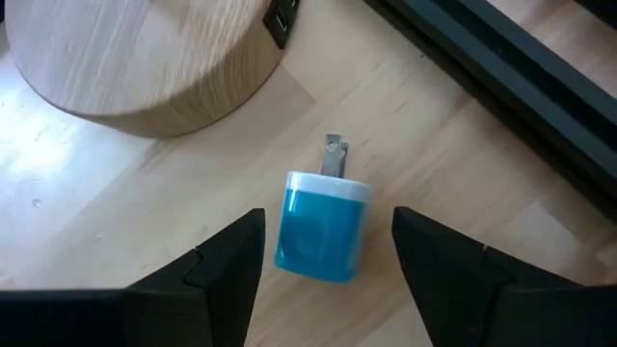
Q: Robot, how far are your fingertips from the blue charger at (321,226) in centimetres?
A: Roughly 0.6 centimetres
